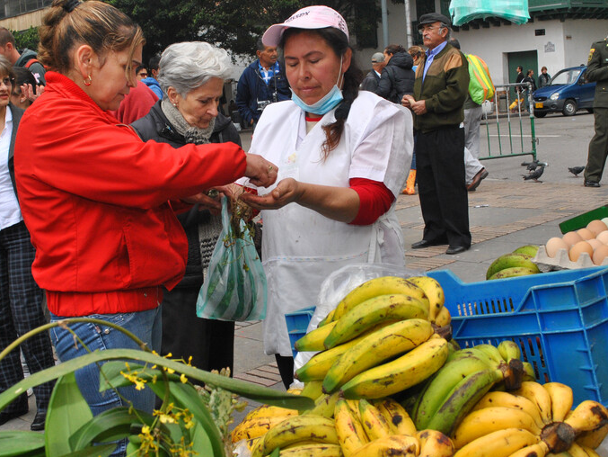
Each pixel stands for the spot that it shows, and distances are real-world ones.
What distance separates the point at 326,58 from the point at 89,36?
3.58ft

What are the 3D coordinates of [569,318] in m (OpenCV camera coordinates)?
(0.76, 0.25, 2.11)

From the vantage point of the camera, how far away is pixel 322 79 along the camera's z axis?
3004 mm

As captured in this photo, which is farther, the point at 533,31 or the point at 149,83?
the point at 533,31

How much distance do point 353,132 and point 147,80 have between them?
5640mm

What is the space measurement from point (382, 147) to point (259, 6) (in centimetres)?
3144

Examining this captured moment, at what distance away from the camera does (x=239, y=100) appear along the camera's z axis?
1015cm

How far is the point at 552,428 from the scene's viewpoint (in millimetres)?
1877

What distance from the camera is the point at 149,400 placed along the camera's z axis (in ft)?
7.73

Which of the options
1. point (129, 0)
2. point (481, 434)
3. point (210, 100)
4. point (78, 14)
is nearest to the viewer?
point (481, 434)

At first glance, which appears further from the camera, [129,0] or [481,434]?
[129,0]

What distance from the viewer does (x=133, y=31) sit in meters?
2.31

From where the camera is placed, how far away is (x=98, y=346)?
2.24m

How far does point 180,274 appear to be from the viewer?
8.15 ft

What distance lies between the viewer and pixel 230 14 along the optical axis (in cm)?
3276

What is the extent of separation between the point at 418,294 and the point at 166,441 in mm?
992

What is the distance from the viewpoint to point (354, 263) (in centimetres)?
298

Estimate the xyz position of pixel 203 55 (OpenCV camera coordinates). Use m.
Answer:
(-0.43, -0.74, 3.14)

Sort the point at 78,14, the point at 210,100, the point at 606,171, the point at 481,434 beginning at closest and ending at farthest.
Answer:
the point at 481,434 → the point at 78,14 → the point at 210,100 → the point at 606,171

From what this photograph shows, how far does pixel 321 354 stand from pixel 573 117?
24.5m

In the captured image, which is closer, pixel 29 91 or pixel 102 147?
pixel 102 147

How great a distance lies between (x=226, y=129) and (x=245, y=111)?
6639mm

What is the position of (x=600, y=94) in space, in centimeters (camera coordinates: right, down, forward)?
(397, -179, 996)
